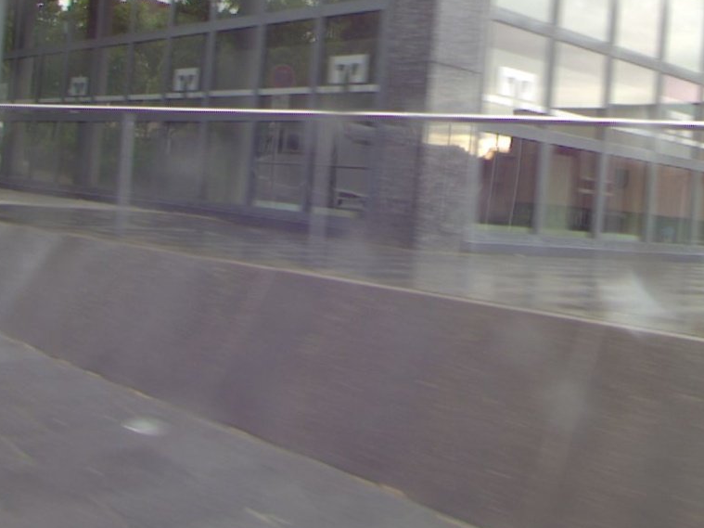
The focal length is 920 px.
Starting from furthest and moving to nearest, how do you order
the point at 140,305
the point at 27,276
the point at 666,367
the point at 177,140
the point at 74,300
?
the point at 177,140 → the point at 27,276 → the point at 74,300 → the point at 140,305 → the point at 666,367

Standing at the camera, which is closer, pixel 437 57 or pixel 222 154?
pixel 437 57

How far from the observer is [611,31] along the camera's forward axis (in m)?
9.43

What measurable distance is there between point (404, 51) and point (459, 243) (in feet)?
5.66

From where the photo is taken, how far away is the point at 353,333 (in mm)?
4746

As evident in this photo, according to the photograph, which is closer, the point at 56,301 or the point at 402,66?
the point at 56,301

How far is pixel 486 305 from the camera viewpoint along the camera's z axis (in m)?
4.44

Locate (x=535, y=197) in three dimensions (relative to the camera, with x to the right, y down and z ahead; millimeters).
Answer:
(1806, -633, 8838)

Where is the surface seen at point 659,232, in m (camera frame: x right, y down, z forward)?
(3.94, -0.39, 11.49)

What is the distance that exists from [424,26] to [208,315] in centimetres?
368

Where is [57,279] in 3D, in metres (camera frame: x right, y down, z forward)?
(-1.96, 0.10, 6.27)

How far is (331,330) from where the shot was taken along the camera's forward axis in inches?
189

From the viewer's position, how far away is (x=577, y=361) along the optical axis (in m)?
3.99

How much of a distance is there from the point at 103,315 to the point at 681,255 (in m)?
7.36

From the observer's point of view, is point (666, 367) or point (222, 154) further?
point (222, 154)

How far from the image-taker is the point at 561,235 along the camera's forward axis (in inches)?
383

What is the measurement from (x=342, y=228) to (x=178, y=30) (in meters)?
4.00

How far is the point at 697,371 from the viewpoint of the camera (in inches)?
147

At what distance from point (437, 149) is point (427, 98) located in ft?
1.45

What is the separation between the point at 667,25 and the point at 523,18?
258 cm

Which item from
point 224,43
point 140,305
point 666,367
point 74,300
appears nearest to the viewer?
point 666,367

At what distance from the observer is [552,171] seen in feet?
32.0

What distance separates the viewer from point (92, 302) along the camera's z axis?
235 inches
